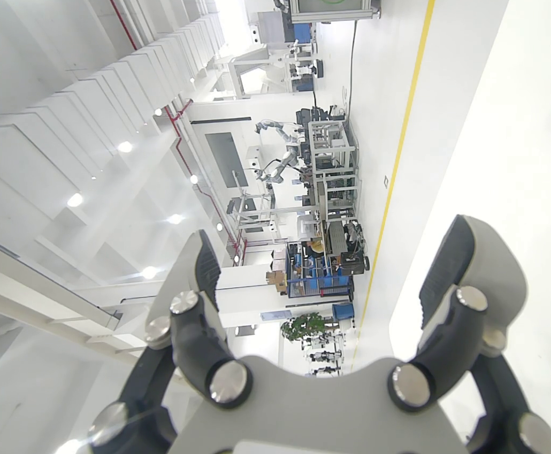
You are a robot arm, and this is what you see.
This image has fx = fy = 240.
the point at (79, 230) vs the point at (536, 370), which is further away

I'd go with the point at (79, 230).

Could you estimate how far the point at (459, 352) is from the camera (m)?

It's about 0.06 meters away.

How far off is the point at (530, 139) from whoever took this picture (m)?

0.18 meters from the camera.

Given the point at (390, 194) and the point at (367, 150), return the one closer to the camera.

The point at (390, 194).

Check whether the distance from the camera to the point at (259, 155) exceeds 4 meters.

yes

